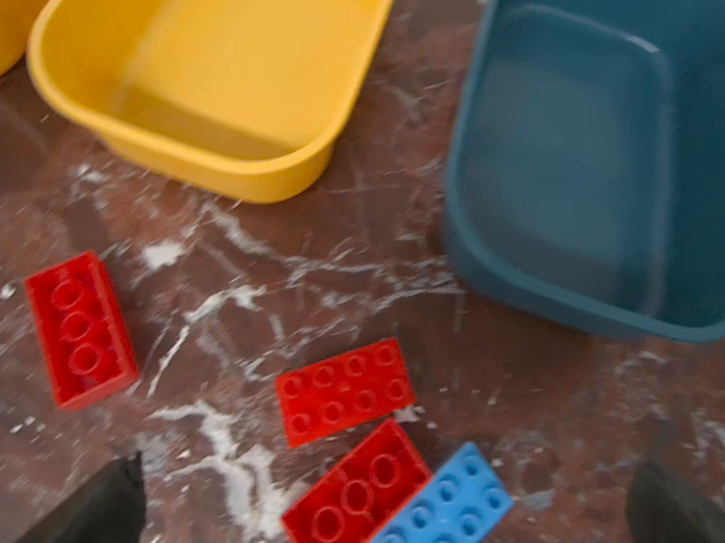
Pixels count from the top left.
Based on the hand-eye camera, up or down to aim at the red lego at [332, 523]?
down
By how much, and which way, is the red lego at [332, 523] off to the side of the gripper, in mm? Digits only. Use signs: + is right.
-19
Compared with the jaws, is the teal container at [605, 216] on the left or the right?
right
Advance the TCP 100 mm along its approach direction: would it remain short of the blue brick?
no
How far ahead of your fingertips is the red lego at [332, 523], counting only the way the gripper faces, in mm? Digits only.
76
Gripper needs to go left or right to reach the blue brick?
right
